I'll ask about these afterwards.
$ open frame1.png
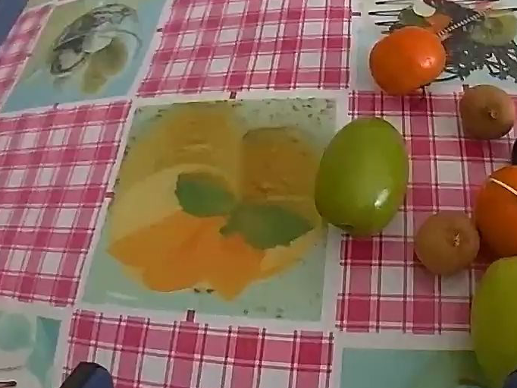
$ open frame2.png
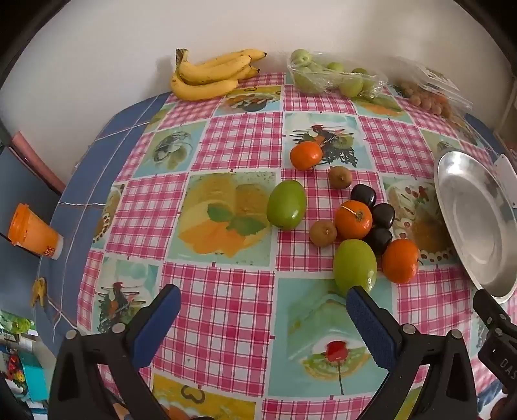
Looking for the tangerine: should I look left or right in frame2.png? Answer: right
